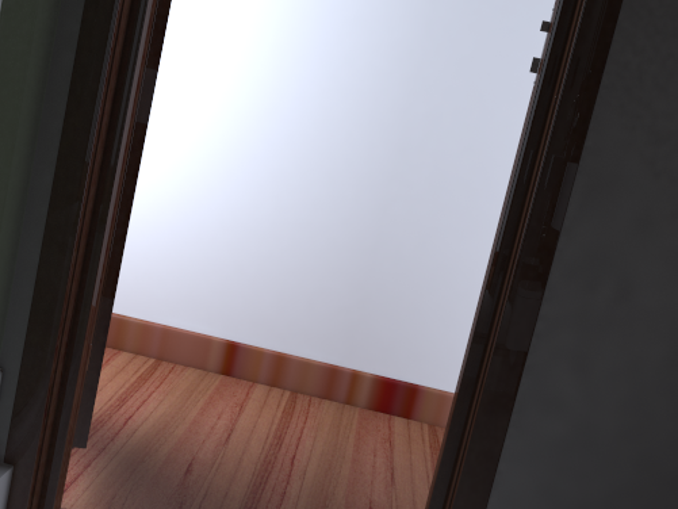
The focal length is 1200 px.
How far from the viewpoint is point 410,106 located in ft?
11.8

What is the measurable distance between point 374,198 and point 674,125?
1682 mm

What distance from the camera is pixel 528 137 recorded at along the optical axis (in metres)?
2.11

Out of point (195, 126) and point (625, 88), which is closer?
point (625, 88)

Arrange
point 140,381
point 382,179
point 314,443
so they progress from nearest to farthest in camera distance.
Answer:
point 314,443 → point 140,381 → point 382,179

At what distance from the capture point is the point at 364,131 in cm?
362

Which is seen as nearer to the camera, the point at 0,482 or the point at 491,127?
the point at 0,482

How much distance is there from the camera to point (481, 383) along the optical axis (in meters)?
2.10

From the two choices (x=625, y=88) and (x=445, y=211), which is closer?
(x=625, y=88)

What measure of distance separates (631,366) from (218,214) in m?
1.85

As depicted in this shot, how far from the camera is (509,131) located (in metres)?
3.60

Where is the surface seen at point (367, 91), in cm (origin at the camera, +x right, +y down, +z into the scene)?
(8, -48, 361)

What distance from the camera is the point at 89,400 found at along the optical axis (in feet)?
7.53

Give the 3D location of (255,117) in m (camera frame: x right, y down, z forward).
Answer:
(-0.25, -0.41, 3.63)

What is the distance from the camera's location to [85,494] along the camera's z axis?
95.4 inches

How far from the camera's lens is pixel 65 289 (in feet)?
6.88

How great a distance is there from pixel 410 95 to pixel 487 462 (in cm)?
172

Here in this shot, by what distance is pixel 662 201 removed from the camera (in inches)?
80.0

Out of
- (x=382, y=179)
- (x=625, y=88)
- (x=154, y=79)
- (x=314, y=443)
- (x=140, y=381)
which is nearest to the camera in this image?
(x=625, y=88)

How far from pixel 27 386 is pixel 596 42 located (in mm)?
1138

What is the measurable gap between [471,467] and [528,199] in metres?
0.47

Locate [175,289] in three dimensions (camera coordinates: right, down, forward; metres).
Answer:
(-0.51, 0.11, 3.70)

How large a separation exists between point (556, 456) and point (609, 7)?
752 mm
